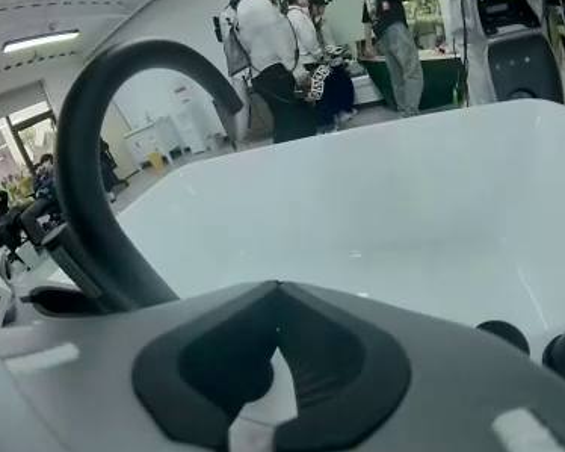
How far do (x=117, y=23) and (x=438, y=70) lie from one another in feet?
15.749

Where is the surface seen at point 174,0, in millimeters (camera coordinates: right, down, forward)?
(-1643, -3199, 2131)

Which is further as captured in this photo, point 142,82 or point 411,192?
point 142,82

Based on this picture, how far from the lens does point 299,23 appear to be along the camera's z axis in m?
1.538

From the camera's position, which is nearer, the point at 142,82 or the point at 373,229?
the point at 373,229

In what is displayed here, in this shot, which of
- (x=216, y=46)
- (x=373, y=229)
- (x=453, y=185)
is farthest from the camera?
(x=216, y=46)

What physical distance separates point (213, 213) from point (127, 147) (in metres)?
4.033

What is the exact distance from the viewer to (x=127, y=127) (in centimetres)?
375.5

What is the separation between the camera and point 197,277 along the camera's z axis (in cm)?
90.1

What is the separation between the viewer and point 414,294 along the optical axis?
657 mm

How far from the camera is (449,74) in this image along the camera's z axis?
5.621 ft

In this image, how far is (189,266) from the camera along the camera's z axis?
0.891 metres

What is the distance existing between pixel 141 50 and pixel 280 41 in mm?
1294

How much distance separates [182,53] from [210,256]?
2.931 feet

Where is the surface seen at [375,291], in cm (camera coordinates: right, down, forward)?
(29.4, 21.6, 71.8)

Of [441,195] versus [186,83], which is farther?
[186,83]

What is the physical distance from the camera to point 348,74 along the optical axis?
7.338 ft

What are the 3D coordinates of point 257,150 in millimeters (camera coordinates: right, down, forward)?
(-90, -266, 777)

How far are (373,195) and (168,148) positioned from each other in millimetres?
3864

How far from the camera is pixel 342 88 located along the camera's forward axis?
226.6 centimetres

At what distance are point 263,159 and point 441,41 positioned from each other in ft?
12.208

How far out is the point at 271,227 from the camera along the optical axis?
899 mm

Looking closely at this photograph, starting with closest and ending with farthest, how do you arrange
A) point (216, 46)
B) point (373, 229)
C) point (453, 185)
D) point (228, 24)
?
1. point (453, 185)
2. point (373, 229)
3. point (228, 24)
4. point (216, 46)
